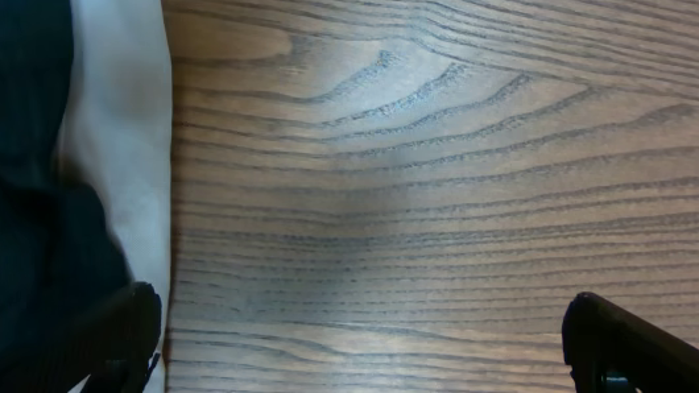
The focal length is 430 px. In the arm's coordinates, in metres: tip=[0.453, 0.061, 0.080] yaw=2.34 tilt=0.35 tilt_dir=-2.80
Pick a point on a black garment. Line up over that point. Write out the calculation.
Black garment: at (34, 267)
Where the gripper would land: (332, 207)
Gap right in the picture ≈ -0.096 m
Gap up in the picture ≈ -0.007 m
Picture right, in the arm's axes = (cos(yaw), sin(yaw)) = (cos(2.34), sin(2.34)) = (-0.696, 0.718)
Picture up, in the arm's axes = (-sin(yaw), cos(yaw)) = (-0.718, -0.696)
Move = gap right · picture right + gap up · picture up = -0.096 · (-0.696, 0.718) + (-0.007) · (-0.718, -0.696) = (0.072, -0.064) m
New position = tip + move = (0.453, 0.061) + (0.072, -0.064) = (0.525, -0.003) m
Distance to move = √(0.072² + (-0.064)²) = 0.096 m
Lined up to begin with (within 0.02 m)? 0.096 ≥ 0.02, so no
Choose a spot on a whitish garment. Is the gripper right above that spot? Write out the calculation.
Whitish garment: at (116, 127)
Where the gripper would land: (332, 207)
Gap right in the picture ≈ -0.073 m
Gap up in the picture ≈ 0.036 m
Picture right, in the arm's axes = (cos(yaw), sin(yaw)) = (cos(2.34), sin(2.34)) = (-0.696, 0.718)
Picture up, in the arm's axes = (-sin(yaw), cos(yaw)) = (-0.718, -0.696)
Move = gap right · picture right + gap up · picture up = -0.073 · (-0.696, 0.718) + 0.036 · (-0.718, -0.696) = (0.025, -0.077) m
New position = tip + move = (0.453, 0.061) + (0.025, -0.077) = (0.478, -0.016) m
Distance to move = √(0.025² + (-0.077)²) = 0.081 m
Lined up (within 0.02 m)? 0.081 ≥ 0.02, so no
